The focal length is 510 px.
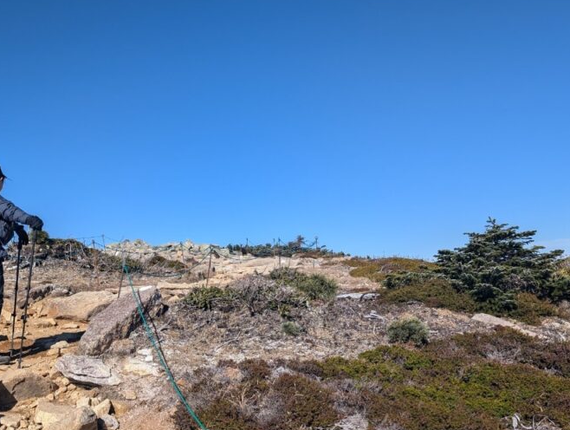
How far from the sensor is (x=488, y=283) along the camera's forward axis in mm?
13466

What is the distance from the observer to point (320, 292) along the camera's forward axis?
12.5 metres

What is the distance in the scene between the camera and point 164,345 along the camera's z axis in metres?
7.93

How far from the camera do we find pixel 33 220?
21.7 ft

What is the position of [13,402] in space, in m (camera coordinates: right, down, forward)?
(-3.22, 2.23, 5.66)

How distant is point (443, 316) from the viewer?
38.7 ft

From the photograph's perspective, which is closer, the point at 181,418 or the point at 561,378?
the point at 181,418

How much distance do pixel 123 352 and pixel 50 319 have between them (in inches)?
147

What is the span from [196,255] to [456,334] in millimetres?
20841

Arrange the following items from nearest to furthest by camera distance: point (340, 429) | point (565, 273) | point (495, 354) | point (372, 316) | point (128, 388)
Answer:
point (340, 429) < point (128, 388) < point (495, 354) < point (372, 316) < point (565, 273)

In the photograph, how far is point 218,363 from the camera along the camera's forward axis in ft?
23.5

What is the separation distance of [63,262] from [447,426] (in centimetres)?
1723

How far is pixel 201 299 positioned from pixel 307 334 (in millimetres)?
2219

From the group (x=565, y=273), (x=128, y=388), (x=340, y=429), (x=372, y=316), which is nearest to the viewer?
(x=340, y=429)

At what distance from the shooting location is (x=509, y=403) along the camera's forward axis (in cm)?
624

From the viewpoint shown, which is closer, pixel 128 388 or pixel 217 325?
pixel 128 388

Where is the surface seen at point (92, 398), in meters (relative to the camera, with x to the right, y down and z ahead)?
(-2.37, 2.26, 5.98)

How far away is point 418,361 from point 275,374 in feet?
7.69

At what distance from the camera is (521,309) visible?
12.9 meters

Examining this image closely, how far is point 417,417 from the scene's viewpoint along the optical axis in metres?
5.54

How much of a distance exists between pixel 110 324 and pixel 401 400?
14.8 feet

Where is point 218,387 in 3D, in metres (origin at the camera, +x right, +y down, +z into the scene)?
(-0.83, 2.15, 6.21)

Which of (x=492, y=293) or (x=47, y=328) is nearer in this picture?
(x=47, y=328)
